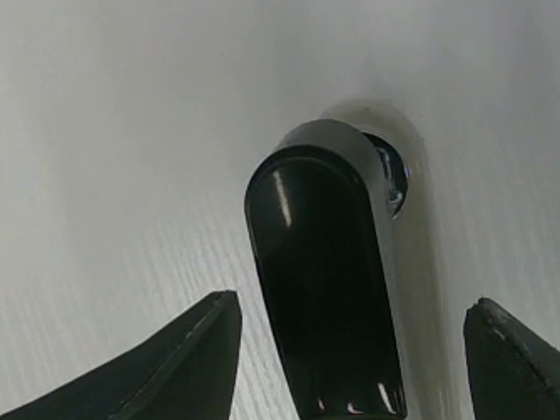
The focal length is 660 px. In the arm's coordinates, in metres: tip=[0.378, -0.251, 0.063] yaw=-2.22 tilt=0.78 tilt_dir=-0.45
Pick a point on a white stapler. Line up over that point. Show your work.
White stapler: pixel (325, 297)
Where the gripper would land: (348, 314)
Gap right in the picture ≈ 0.001 m
Gap up in the picture ≈ 0.009 m
Picture right, in the arm's axes = (cos(yaw), sin(yaw)) = (cos(-2.22), sin(-2.22)) = (-0.605, -0.797)
Picture up, in the arm's axes = (-sin(yaw), cos(yaw)) = (0.797, -0.605)
Move = gap right * picture right + gap up * picture up = 0.001 * (-0.605, -0.797) + 0.009 * (0.797, -0.605) = (0.007, -0.006) m
Target = tip + move = (0.378, -0.251) + (0.007, -0.006) = (0.385, -0.257) m
Distance to move = sqrt(0.007^2 + (-0.006)^2) = 0.009 m
Lined up to begin with (within 0.02 m)? 0.009 < 0.02, so yes
